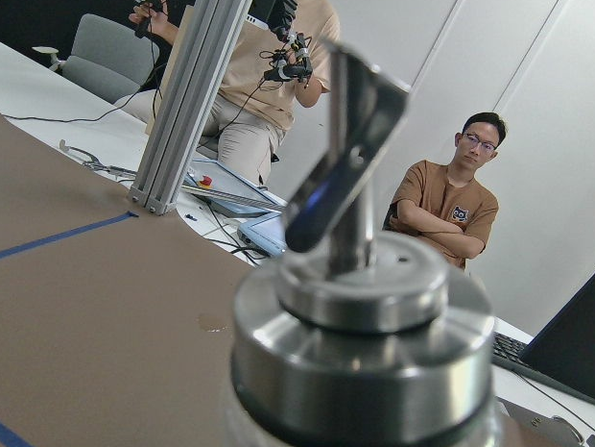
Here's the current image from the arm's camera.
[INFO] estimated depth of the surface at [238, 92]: 1.695 meters
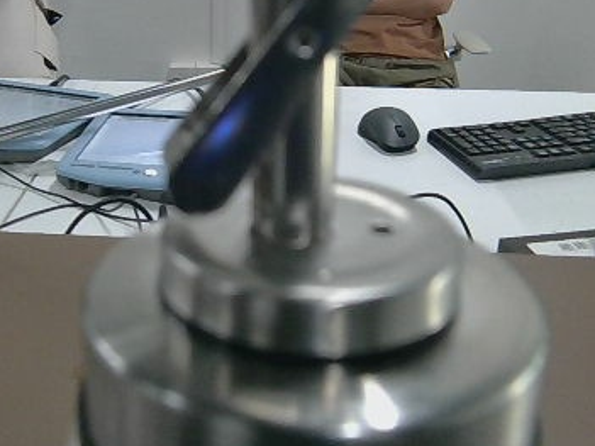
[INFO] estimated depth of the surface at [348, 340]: 0.150 meters
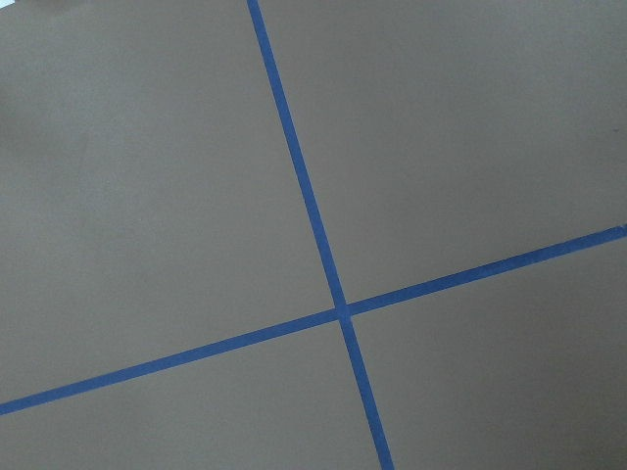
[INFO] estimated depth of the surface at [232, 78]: 0.425 meters
